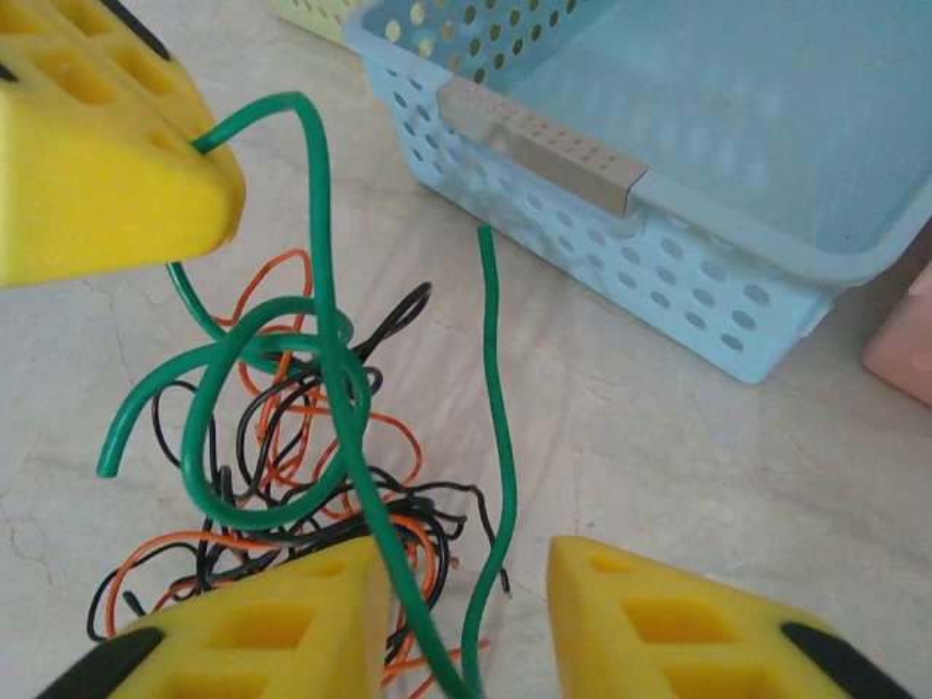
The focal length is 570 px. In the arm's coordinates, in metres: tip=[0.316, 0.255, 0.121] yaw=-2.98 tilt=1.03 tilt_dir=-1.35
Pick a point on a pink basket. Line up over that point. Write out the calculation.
Pink basket: pixel (897, 356)
Going straight down, the gripper lands at: (504, 640)
Error right in the picture ≈ 0.139 m
Error up in the picture ≈ 0.081 m
Picture right, in the arm's axes = (cos(yaw), sin(yaw)) = (cos(-2.98), sin(-2.98)) = (-0.987, -0.161)
Picture up, in the arm's axes = (-sin(yaw), cos(yaw)) = (0.161, -0.987)
Move = error right × picture right + error up × picture up = 0.139 × (-0.987, -0.161) + 0.081 × (0.161, -0.987) = (-0.124, -0.102) m
Goal = tip + move = (0.316, 0.255) + (-0.124, -0.102) = (0.192, 0.153) m
Distance to move = √((-0.124)² + (-0.102)²) = 0.161 m
Lined up to begin with (within 0.02 m)? 0.161 ≥ 0.02, so no
